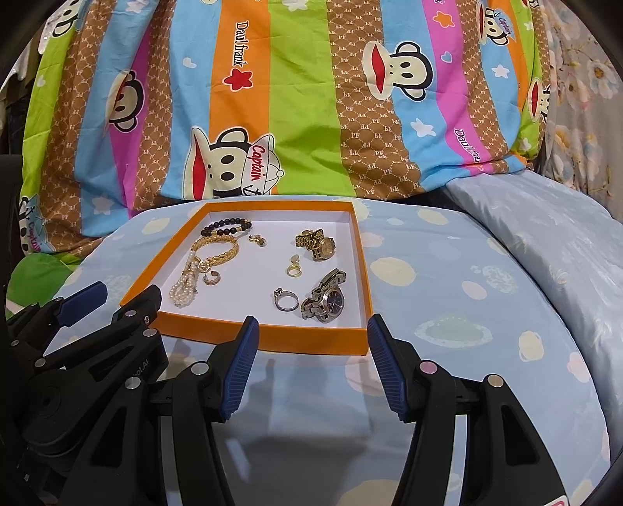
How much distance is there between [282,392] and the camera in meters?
0.14

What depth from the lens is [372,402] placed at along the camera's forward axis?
0.13 meters

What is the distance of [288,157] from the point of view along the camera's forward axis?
18.02 inches

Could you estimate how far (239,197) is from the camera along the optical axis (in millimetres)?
396

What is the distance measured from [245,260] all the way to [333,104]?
400 mm

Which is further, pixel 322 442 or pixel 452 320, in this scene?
pixel 452 320

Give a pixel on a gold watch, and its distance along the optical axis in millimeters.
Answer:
(320,244), 250 millimeters

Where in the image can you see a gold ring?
[294, 271]

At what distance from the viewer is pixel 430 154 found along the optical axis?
437 mm

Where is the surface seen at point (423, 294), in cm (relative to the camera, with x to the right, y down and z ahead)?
(10.4, 3.0, 20.9)

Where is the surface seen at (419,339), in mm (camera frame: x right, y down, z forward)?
(84, 60, 170)

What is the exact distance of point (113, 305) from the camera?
193 millimetres

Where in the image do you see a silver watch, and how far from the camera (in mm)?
(325, 302), 187 mm

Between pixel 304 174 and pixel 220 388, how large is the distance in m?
0.45

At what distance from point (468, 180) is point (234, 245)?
45.0 centimetres

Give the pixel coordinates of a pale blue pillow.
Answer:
(545,241)

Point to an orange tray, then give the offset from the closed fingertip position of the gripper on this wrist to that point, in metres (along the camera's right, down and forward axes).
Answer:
(269,339), offset (-0.031, 0.015, 0.026)

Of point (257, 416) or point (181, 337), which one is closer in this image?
point (257, 416)

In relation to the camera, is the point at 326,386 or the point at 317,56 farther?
the point at 317,56

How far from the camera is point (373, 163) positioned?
42.6cm

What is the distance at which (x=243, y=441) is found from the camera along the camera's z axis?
110 mm

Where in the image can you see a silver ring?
(286, 302)

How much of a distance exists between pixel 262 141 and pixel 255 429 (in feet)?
1.58
